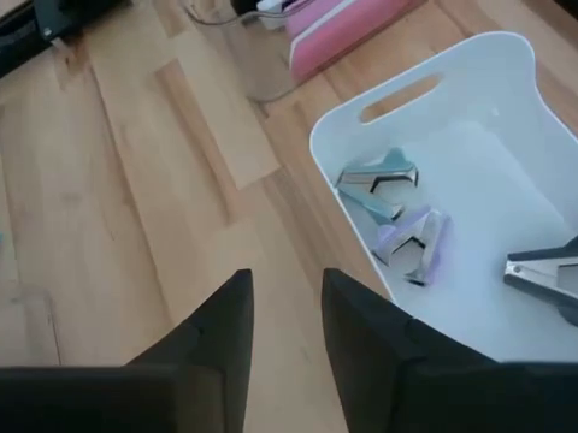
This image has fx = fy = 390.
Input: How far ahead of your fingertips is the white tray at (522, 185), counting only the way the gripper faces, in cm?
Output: 16.4
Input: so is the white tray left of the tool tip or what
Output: Nope.
